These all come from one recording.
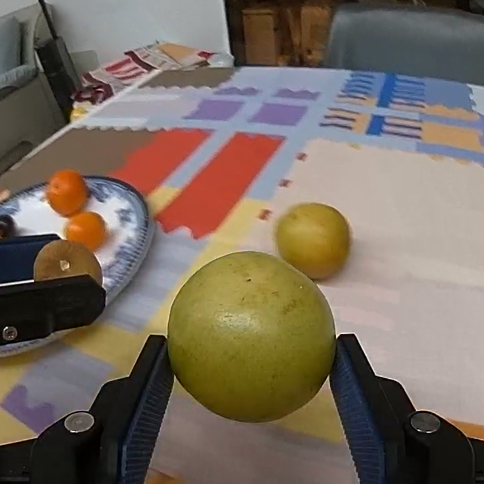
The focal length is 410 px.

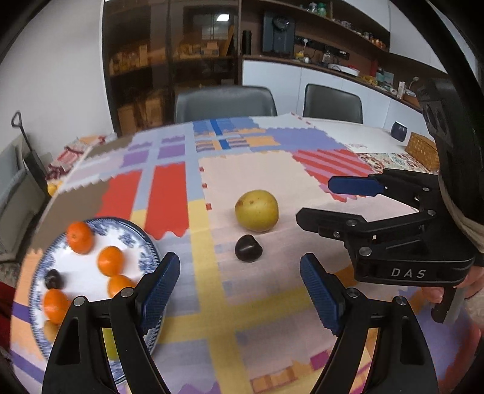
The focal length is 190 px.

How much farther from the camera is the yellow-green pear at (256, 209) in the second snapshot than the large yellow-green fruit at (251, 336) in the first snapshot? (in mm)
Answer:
98 mm
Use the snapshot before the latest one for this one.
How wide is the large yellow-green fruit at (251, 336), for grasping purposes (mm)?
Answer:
45 mm
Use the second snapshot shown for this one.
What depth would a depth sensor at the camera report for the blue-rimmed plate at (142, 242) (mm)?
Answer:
186 mm
